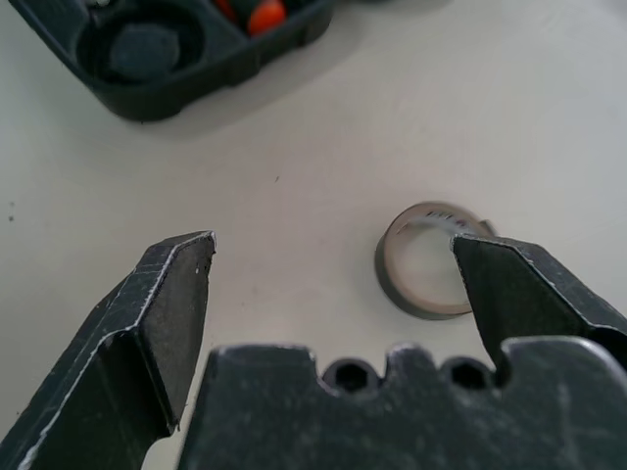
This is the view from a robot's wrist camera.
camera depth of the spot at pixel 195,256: 8.7 centimetres.
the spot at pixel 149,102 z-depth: 17.8 centimetres.
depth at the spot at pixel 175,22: 19.7 centimetres.
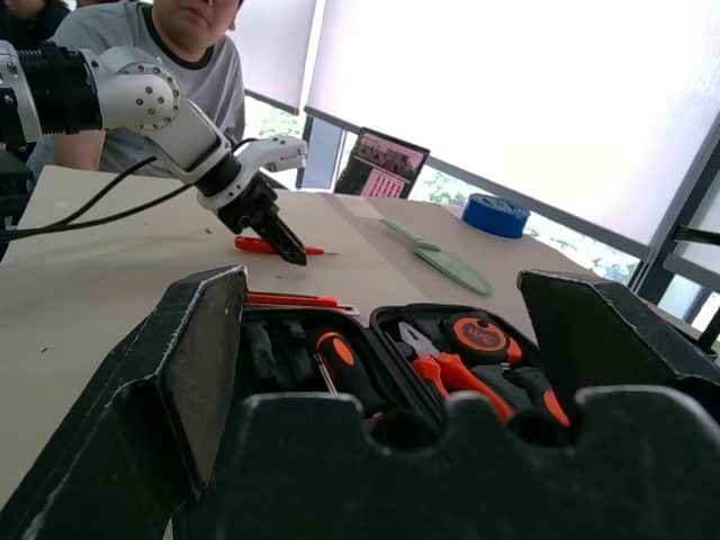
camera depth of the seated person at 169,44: 87.0 centimetres.
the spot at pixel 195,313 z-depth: 6.9 centimetres.
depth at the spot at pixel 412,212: 80.3 centimetres.
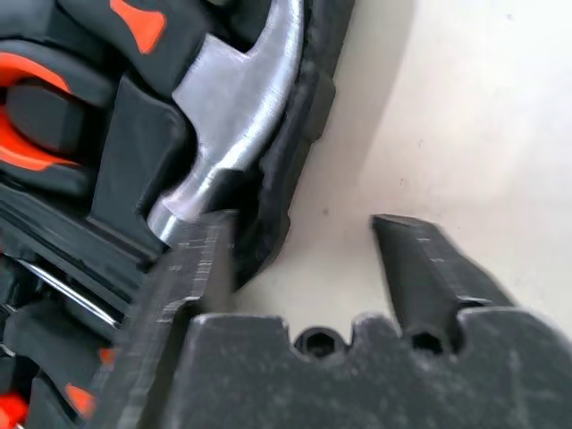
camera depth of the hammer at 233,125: 10.8 centimetres.
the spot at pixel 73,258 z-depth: 14.0 centimetres.
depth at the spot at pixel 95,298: 14.3 centimetres.
